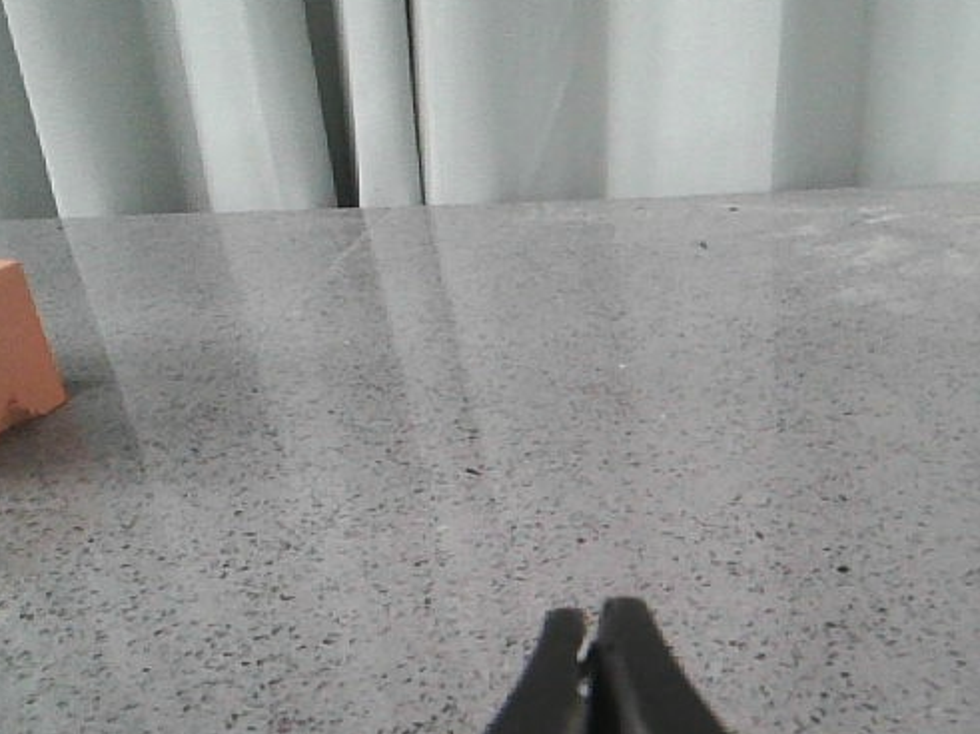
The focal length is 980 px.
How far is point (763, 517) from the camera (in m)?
0.295
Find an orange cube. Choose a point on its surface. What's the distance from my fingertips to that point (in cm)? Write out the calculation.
Where the fingertips would meet: pixel (617, 679), depth ≈ 11.7 cm
Orange cube: pixel (10, 383), depth ≈ 37.2 cm
Ahead = object depth − fingertip depth = 37.2 − 11.7 = 25.5 cm
Right of the fingertips ≈ -22.1 cm
Down from the fingertips ≈ -4.2 cm
Straight-line distance = √(ahead² + right² + down²) = √(25.5² + (-22.1)² + (-4.2)²) = 34.0 cm
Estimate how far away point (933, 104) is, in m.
0.626
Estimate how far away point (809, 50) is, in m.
0.604
